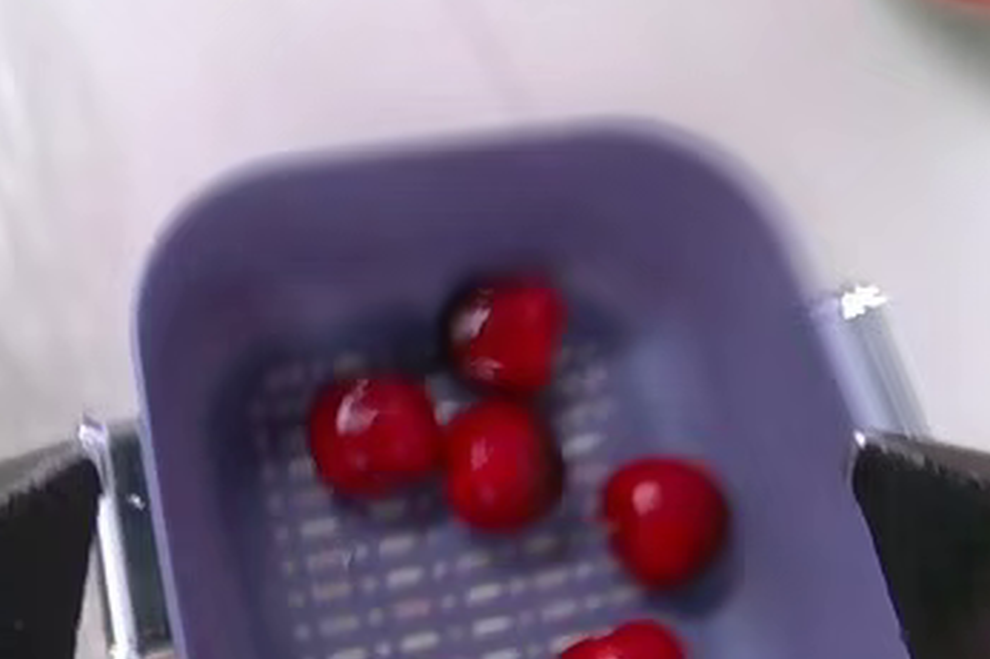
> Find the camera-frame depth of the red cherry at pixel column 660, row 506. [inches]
Maybe 10.0 inches.
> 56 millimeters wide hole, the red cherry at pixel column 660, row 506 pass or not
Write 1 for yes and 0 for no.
1
